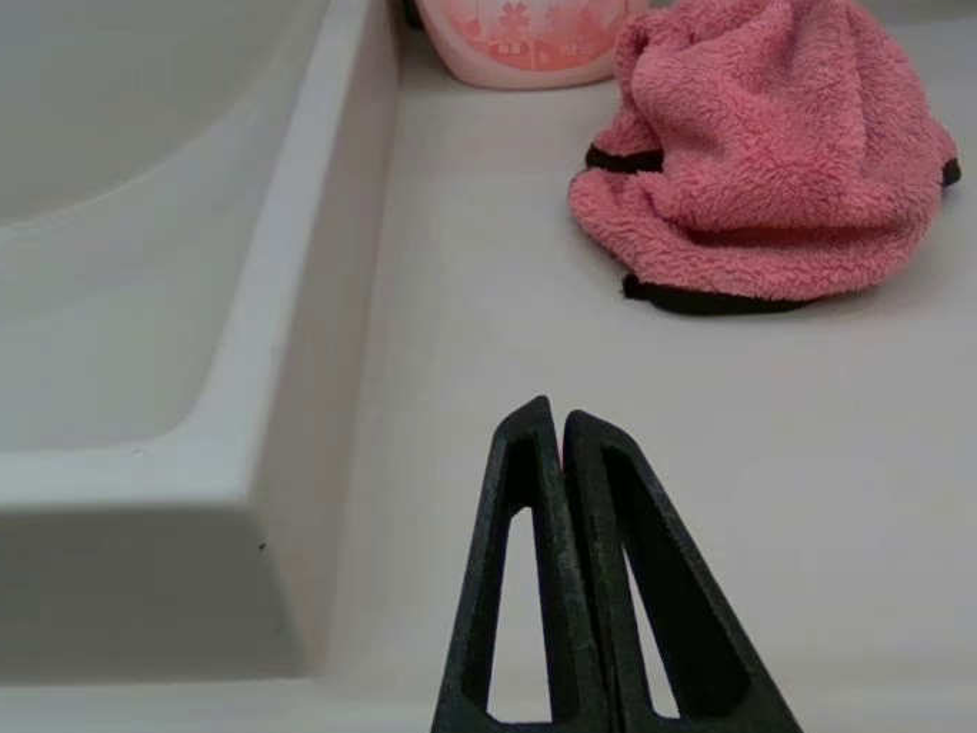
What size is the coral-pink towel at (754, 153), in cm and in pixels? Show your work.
True size ≈ 12.1 cm
Opposite edges: (600, 249), (908, 58)
Apparent size = √((908 - 600)² + (249 - 58)²) = 362 px
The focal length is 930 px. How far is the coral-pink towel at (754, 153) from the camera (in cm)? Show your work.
Depth = focal length · true size / apparent size = 930 · 12.1 / 362 = 31.1 cm
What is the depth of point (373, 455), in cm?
26.3
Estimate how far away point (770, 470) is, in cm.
25.3
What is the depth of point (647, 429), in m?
0.27
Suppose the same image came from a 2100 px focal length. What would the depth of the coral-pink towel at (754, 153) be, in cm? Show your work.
Depth = focal length · true size / apparent size = 2100 · 12.1 / 362 = 70.2 cm
